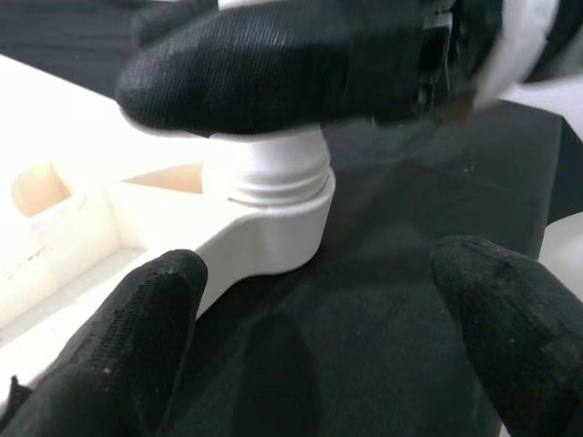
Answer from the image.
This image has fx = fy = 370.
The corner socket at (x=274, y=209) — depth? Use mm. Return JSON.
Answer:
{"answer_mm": 140}
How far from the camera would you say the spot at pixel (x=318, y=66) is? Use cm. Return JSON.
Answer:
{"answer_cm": 7.4}
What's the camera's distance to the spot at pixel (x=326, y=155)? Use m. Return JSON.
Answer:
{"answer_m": 0.149}
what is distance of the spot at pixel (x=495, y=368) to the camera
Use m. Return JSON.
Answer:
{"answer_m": 0.072}
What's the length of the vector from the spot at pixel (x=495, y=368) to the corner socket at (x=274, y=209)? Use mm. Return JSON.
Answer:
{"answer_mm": 89}
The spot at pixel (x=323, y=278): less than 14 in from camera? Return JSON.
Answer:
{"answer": true}
